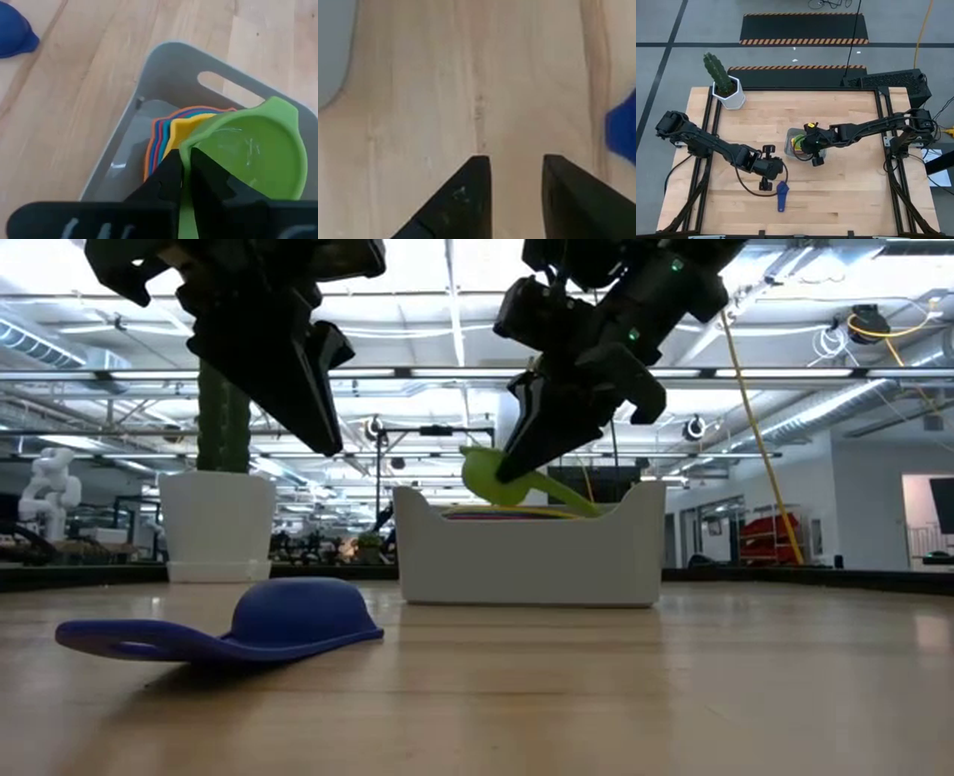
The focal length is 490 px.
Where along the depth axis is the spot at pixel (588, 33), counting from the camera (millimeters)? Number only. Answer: 196
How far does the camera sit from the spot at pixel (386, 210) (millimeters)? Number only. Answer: 200
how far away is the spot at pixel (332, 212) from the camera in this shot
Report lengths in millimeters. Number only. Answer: 203
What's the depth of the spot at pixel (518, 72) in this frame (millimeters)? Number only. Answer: 198
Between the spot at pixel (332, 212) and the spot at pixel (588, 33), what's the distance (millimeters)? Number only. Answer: 129
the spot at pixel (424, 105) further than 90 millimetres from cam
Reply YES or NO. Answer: YES
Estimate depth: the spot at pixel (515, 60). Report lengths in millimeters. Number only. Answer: 199
